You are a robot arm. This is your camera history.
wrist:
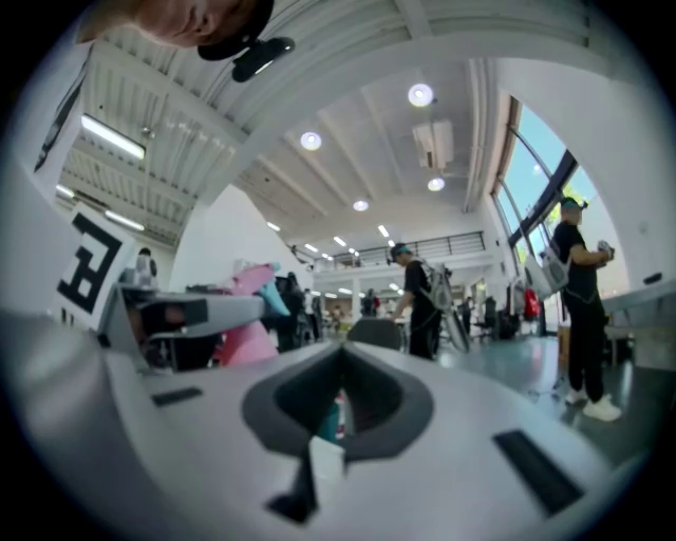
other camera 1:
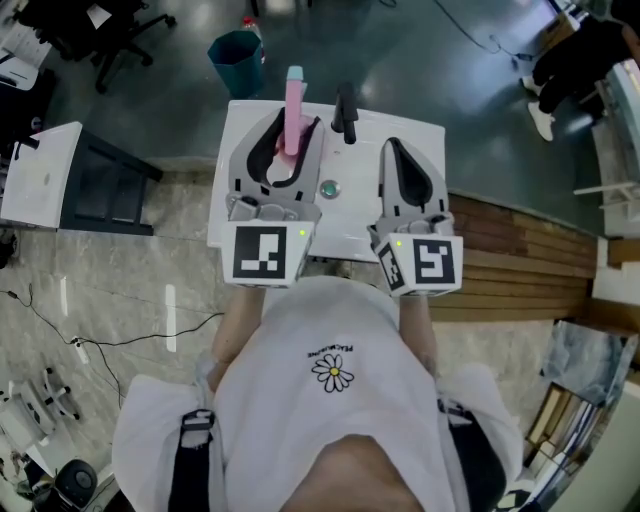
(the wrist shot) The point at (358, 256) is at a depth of 7.26 meters.
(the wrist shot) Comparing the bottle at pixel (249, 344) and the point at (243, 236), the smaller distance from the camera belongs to the bottle at pixel (249, 344).
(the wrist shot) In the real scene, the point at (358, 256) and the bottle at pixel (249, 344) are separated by 7.20 meters, point to point.
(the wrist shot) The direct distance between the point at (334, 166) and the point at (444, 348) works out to 6.82 meters.
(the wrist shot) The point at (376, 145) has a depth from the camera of 4.47 meters.
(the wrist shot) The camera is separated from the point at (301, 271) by 5.39 meters.
